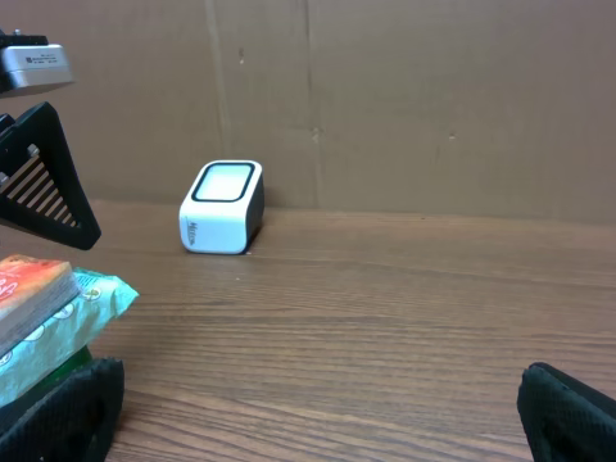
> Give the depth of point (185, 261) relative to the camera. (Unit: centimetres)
Depth: 52.6 cm.
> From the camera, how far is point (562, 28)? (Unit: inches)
Maybe 18.5 in.
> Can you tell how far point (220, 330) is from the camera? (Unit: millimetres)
Somewhere near 400 mm.
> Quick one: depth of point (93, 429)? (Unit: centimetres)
8.6 cm, roughly.
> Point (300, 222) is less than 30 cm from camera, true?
nope
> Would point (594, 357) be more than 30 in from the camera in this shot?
nope
